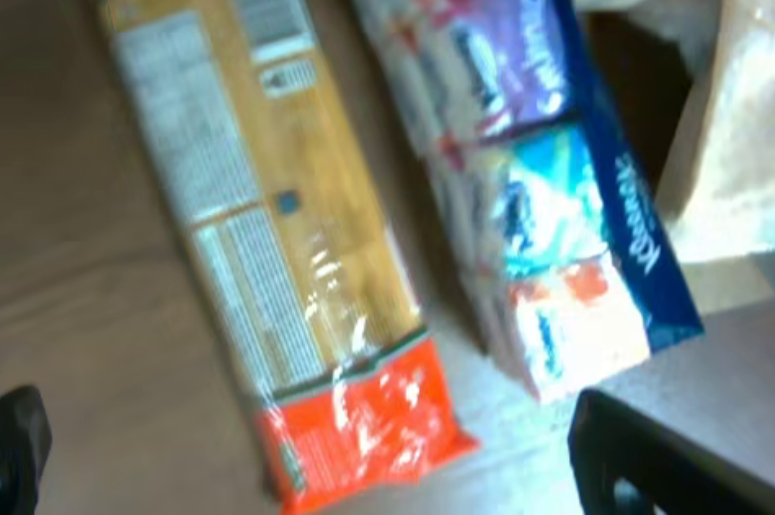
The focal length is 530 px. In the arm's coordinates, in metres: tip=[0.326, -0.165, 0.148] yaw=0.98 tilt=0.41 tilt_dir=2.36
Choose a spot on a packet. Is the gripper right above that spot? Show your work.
Packet: at (247, 137)
Spot straight below the gripper: (287, 294)
Gap right in the picture ~ -0.017 m
Gap up in the picture ~ 0.065 m
Picture right, in the arm's axes = (cos(yaw), sin(yaw)) = (cos(0.98), sin(0.98)) = (0.557, 0.830)
Picture up, in the arm's axes = (-sin(yaw), cos(yaw)) = (-0.830, 0.557)
Move = gap right * picture right + gap up * picture up = -0.017 * (0.557, 0.830) + 0.065 * (-0.830, 0.557) = (-0.063, 0.022) m
New position = tip + move = (0.326, -0.165) + (-0.063, 0.022) = (0.263, -0.143) m
Length of the move = sqrt((-0.063)**2 + 0.022**2) = 0.067 m
Lined up (within 0.02 m)? 0.067 >= 0.02, so no
